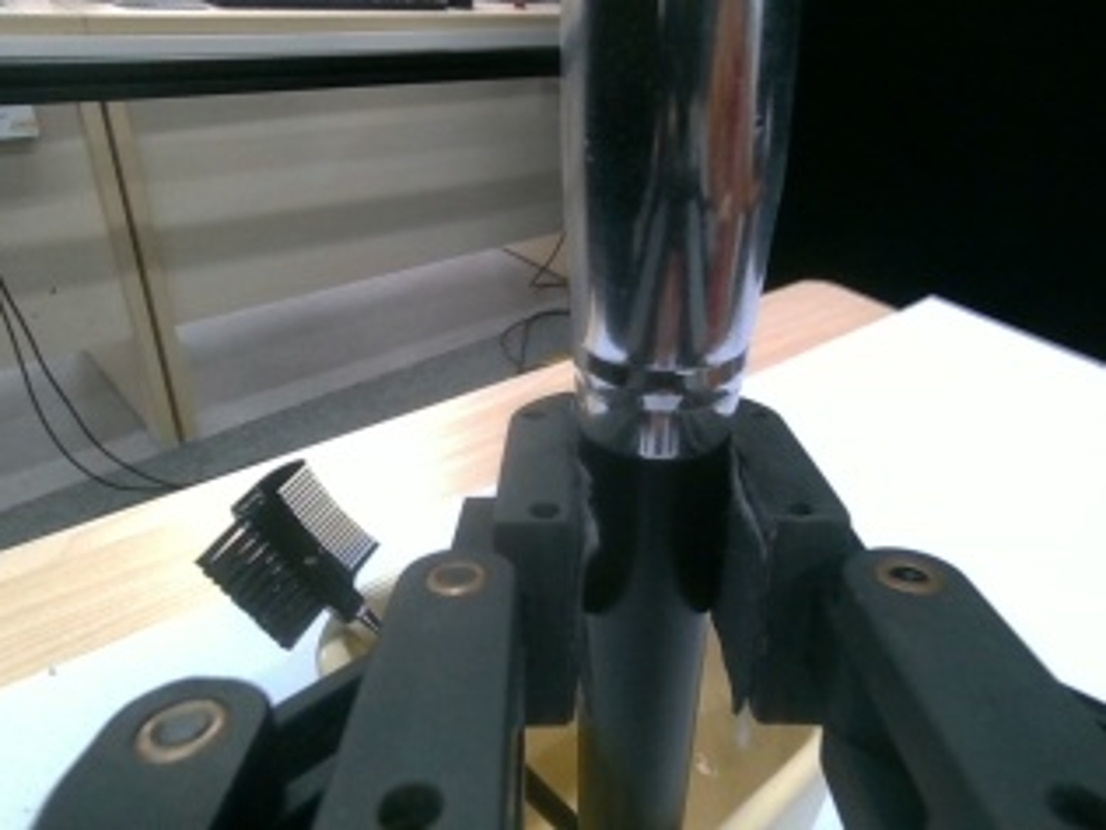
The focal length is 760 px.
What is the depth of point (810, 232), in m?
1.296
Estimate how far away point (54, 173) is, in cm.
106.7
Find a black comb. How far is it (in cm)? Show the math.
Pixel: (292, 551)
Endpoints: (240, 503), (348, 622)
Size in the image = √((348 - 240)² + (622 - 503)²) = 161 px
Real size ≈ 2.9 cm
Distance = focal length · real size / size in the image = 760 · 2.9 / 161 = 13.7 cm
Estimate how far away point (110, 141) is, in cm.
110.3
